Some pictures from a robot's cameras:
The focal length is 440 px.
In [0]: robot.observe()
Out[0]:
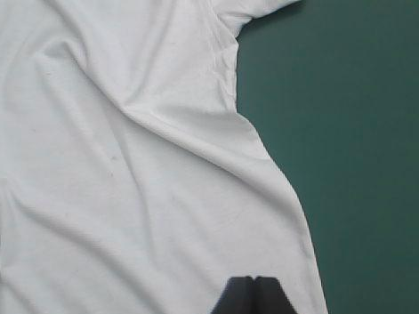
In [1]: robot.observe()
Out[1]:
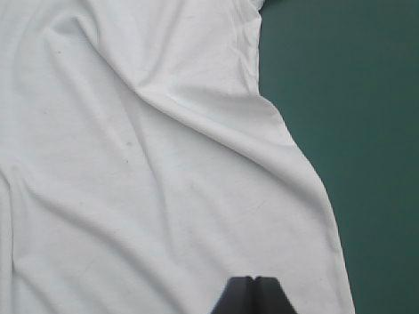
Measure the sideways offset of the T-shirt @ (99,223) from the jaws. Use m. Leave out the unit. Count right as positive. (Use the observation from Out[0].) -0.123
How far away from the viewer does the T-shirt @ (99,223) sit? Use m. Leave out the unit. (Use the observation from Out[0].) 0.358
